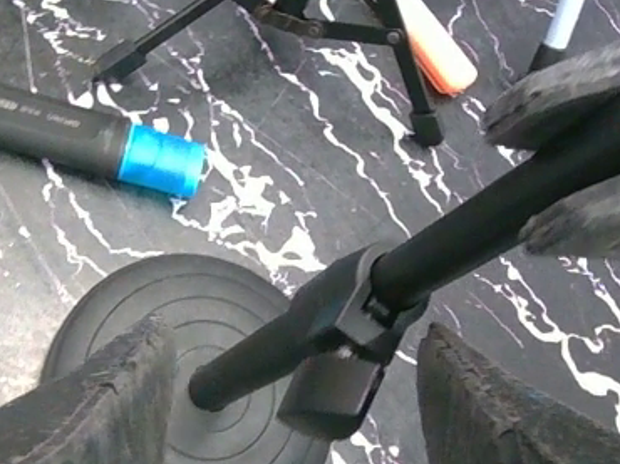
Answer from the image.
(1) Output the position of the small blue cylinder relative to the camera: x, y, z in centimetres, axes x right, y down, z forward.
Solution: [-5.8, -3.7, 29.6]
